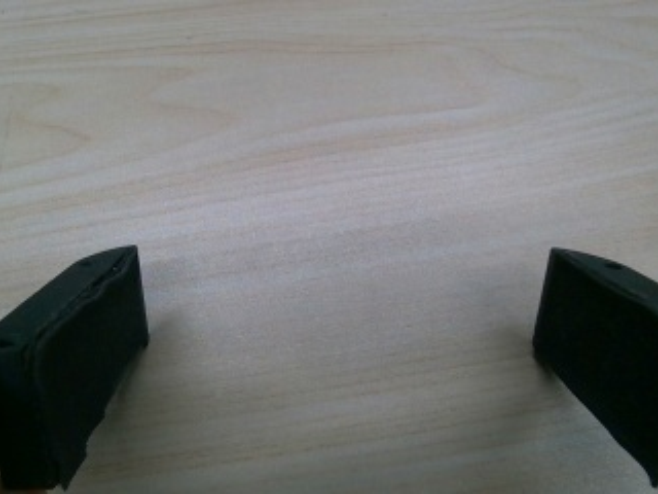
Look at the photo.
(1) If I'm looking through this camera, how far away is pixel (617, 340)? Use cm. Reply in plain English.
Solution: Measured from the camera, pixel (617, 340) is 7.0 cm away.
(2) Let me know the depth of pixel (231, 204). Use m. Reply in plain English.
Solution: Along the camera's viewing axis, pixel (231, 204) is 0.118 m out.
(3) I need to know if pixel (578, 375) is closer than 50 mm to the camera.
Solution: no
